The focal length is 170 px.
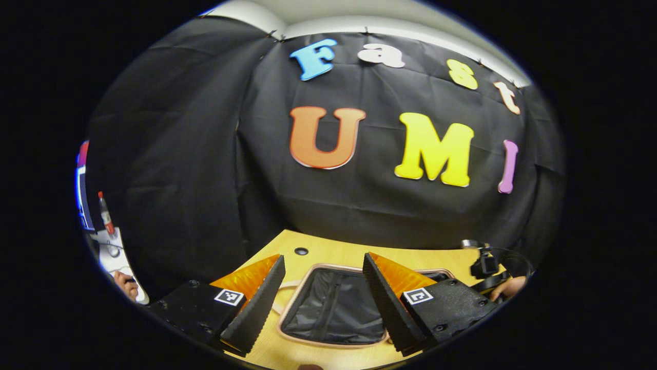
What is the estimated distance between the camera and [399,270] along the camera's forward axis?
10.1 cm

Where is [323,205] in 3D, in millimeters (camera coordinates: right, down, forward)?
(-18, 81, 661)

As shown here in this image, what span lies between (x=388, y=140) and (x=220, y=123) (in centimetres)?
71.0

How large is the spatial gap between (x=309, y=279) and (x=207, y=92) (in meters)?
0.86

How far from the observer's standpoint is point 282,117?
0.65m

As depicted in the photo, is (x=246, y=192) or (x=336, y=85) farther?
(x=246, y=192)

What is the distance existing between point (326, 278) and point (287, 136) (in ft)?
2.02

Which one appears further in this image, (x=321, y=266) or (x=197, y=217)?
(x=197, y=217)

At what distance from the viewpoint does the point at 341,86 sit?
1.923ft

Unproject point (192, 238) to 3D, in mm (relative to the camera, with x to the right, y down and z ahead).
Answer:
(-595, 252, 505)

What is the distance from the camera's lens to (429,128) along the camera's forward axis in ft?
1.71

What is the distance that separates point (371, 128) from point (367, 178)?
22.2 centimetres

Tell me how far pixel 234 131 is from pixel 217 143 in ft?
0.36

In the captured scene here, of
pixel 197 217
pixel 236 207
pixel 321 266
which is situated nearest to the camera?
pixel 321 266

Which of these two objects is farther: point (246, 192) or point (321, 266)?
point (246, 192)

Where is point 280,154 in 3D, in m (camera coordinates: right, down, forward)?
(-0.200, -0.160, 0.665)

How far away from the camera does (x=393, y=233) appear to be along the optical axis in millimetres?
620

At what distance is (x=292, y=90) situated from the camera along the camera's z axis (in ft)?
2.07

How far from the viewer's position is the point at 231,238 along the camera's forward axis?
692mm

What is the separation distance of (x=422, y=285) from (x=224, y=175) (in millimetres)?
782

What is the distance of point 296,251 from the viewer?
55.1cm

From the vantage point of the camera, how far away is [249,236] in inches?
30.41

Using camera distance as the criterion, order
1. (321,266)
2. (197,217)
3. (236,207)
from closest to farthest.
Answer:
(321,266) < (197,217) < (236,207)
